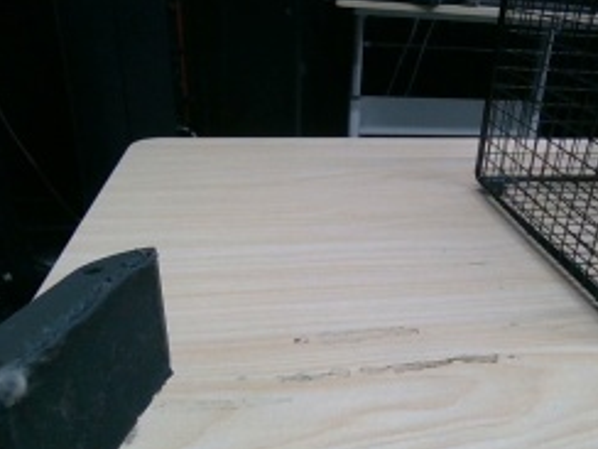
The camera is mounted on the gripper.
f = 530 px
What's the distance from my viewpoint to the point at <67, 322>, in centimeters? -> 7.0 cm
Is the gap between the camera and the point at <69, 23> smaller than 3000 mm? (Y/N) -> Y
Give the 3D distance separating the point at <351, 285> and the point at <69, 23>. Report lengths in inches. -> 52.5 in
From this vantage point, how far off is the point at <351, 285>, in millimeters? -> 278 mm
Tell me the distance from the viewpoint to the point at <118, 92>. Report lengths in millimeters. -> 1468 mm
